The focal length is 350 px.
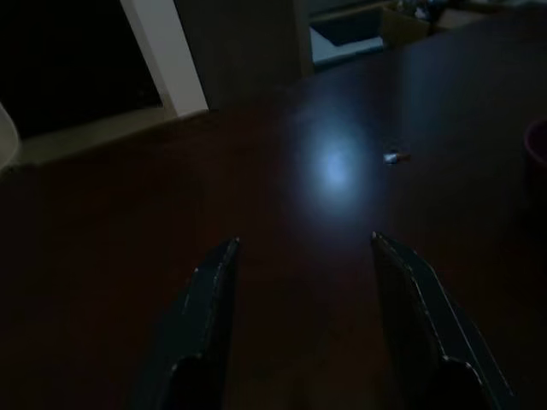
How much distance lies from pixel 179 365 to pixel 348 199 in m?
0.28

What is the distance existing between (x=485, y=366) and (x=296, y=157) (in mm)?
335

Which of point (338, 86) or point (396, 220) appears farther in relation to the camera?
point (338, 86)

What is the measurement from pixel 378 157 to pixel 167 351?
0.33 meters

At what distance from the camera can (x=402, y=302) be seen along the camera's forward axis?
82mm

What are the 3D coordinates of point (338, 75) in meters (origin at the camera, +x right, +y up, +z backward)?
(0.094, 0.196, -0.526)

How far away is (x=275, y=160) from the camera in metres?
0.39

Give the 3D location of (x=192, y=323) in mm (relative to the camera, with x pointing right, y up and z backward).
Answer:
(-17, -24, -72)

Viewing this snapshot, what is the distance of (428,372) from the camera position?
0.223 ft

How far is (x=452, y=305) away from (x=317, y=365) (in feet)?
0.54

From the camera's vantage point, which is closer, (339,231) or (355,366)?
(355,366)

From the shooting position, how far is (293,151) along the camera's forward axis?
398mm

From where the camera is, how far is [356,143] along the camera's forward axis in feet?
1.27

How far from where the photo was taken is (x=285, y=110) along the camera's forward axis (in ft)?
1.55

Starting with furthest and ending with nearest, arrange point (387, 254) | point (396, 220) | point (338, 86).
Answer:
point (338, 86)
point (396, 220)
point (387, 254)

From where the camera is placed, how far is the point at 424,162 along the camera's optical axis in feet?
1.13

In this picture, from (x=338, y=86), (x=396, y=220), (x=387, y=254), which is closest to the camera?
(x=387, y=254)

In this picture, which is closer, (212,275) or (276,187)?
(212,275)

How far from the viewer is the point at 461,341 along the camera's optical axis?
0.222 feet

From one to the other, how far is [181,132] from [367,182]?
0.881ft

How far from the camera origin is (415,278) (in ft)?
0.26

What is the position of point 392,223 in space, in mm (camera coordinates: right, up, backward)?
(98, -16, -293)

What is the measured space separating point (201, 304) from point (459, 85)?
47.7 cm
